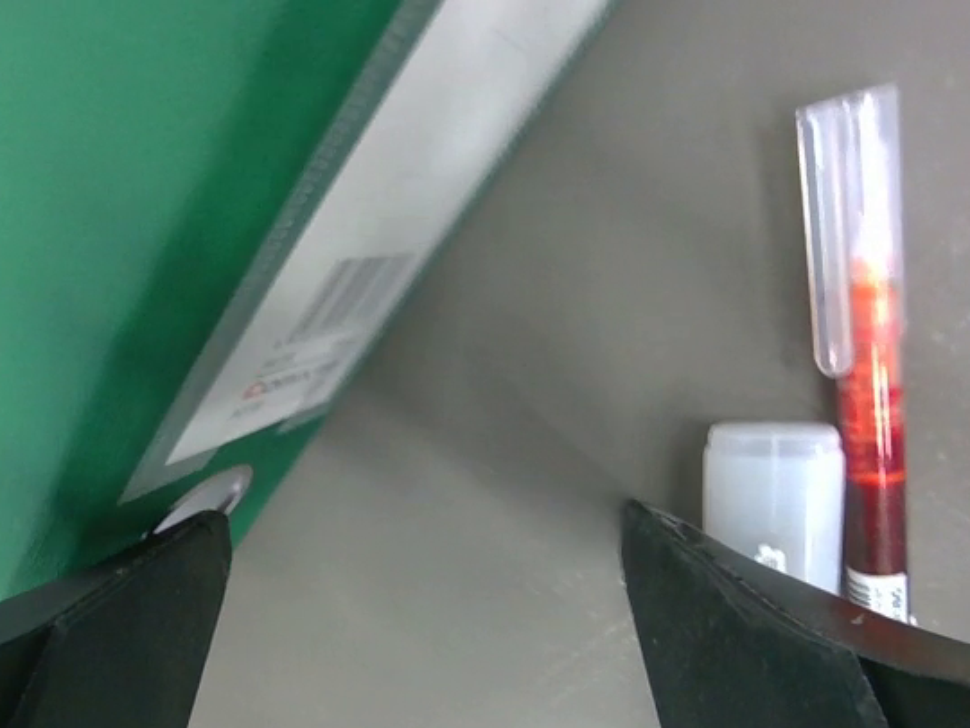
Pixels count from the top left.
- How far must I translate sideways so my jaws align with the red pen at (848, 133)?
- In the left-right direction, the red pen is displaced from the claw by 6.9 cm right.
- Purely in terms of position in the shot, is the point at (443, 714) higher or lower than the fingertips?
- The point at (443, 714) is lower in the shot.
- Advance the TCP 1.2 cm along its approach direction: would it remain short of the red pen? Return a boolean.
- True
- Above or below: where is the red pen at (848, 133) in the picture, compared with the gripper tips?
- In the picture, the red pen at (848, 133) is above the gripper tips.
